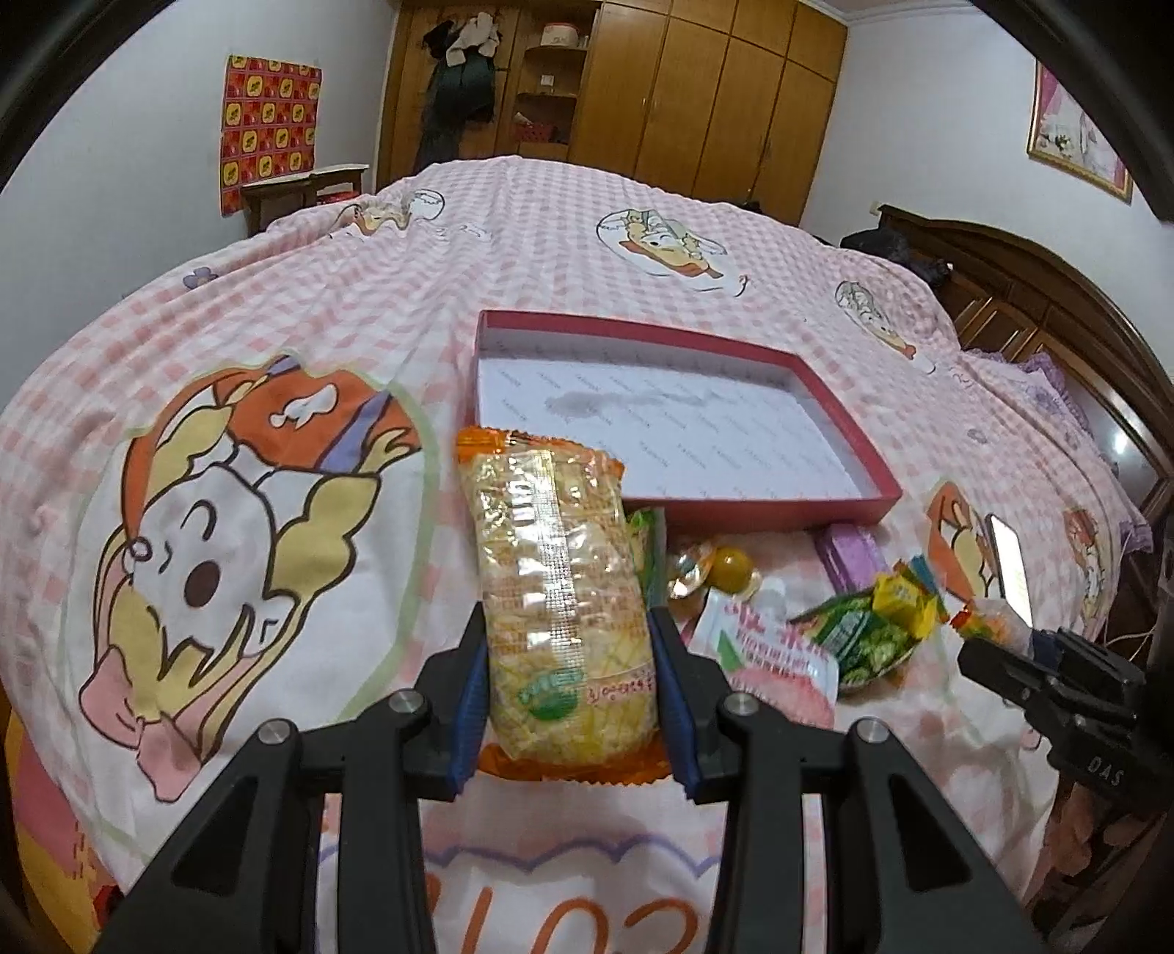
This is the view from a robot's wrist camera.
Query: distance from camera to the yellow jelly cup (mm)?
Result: 210 millimeters.
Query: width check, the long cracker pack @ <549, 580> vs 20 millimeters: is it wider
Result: Yes.
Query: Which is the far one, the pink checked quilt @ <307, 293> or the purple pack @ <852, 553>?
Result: The pink checked quilt.
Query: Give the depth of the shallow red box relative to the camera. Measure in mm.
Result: 223 millimeters.
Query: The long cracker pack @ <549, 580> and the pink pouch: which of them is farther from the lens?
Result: The pink pouch.
